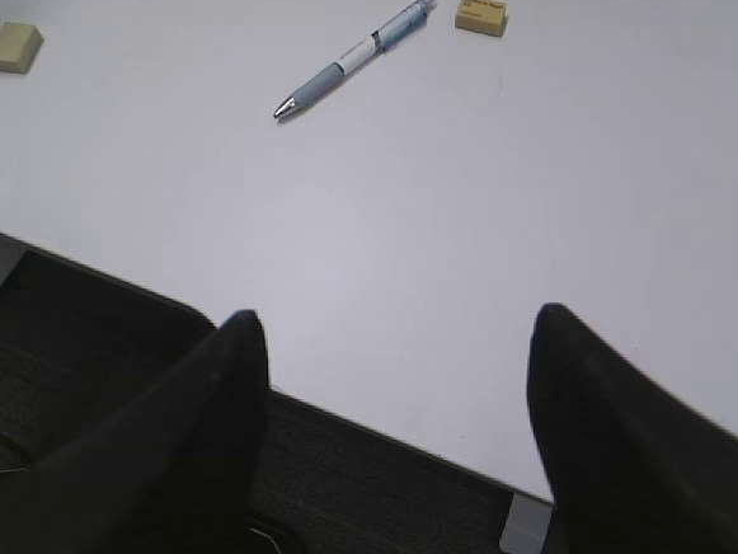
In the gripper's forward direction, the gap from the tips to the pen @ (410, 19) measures 34.5 cm.
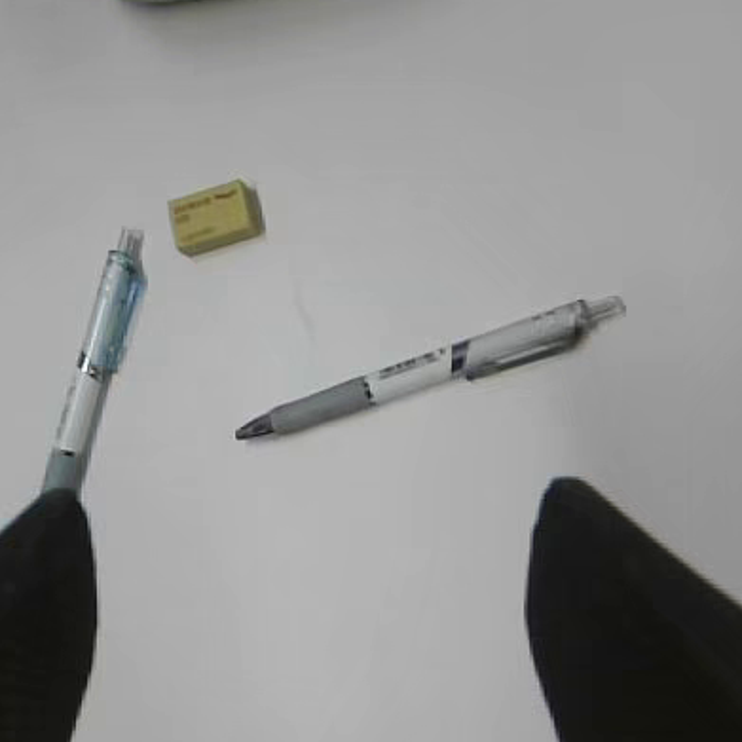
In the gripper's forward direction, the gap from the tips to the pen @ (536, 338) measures 19.9 cm.
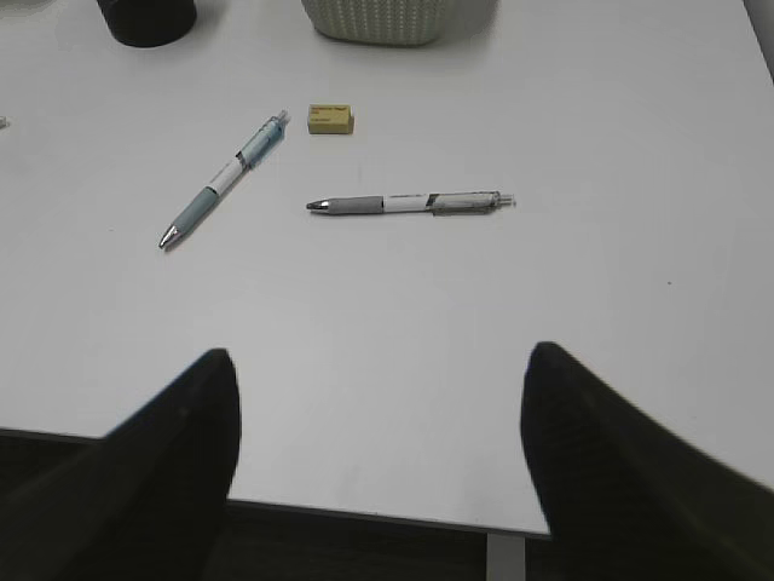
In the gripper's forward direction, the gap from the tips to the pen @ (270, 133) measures 35.5 cm.
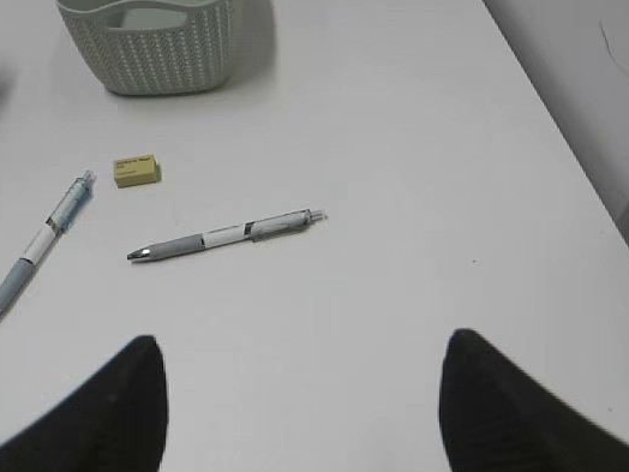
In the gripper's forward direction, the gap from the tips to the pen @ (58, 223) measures 30.9 cm.
